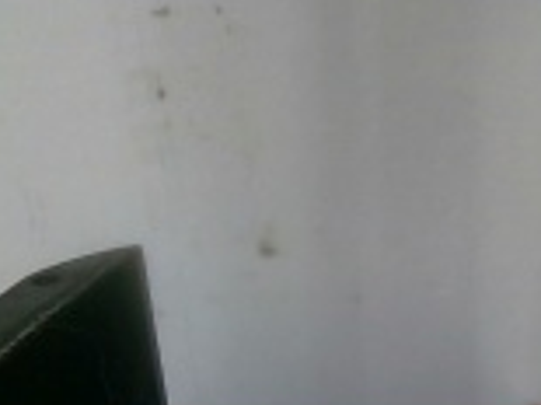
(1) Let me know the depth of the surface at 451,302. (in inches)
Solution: 12.2 in.
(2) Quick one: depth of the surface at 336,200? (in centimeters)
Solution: 31.6 cm.
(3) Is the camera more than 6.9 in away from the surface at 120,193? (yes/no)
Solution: Yes.
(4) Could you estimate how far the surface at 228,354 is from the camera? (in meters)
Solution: 0.344 m.
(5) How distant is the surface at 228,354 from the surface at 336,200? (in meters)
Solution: 0.086 m.
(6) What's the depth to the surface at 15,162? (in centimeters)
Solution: 35.5 cm.
